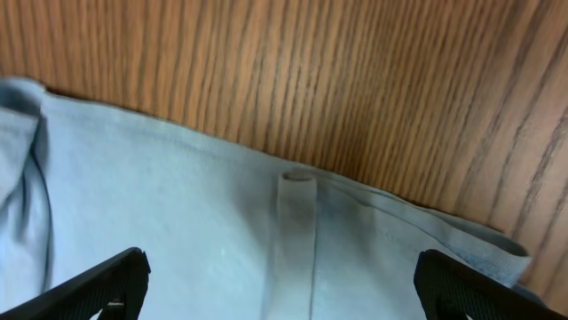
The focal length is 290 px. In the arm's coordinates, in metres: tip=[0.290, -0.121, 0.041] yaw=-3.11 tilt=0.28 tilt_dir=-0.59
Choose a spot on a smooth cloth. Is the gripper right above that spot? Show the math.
Smooth cloth: at (275, 241)
Going straight down, the gripper lands at: (304, 204)
Error right in the image ≈ -0.015 m
Error up in the image ≈ -0.023 m
Image right, in the arm's axes = (cos(yaw), sin(yaw)) = (cos(-3.11), sin(-3.11)) = (-1.000, -0.032)
Image up, in the arm's axes = (-sin(yaw), cos(yaw)) = (0.032, -1.000)
Move = error right × image right + error up × image up = -0.015 × (-1.000, -0.032) + (-0.023) × (0.032, -1.000) = (0.014, 0.023) m
Target = tip + move = (0.290, -0.121) + (0.014, 0.023) = (0.304, -0.098) m
Length of the move = √(0.014² + 0.023²) = 0.027 m
Lined up (within 0.02 m)? 0.027 ≥ 0.02, so no
